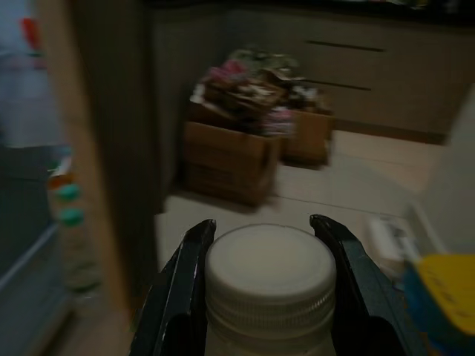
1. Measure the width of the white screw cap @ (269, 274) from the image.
About 3 cm
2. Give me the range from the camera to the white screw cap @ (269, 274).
About 7 cm
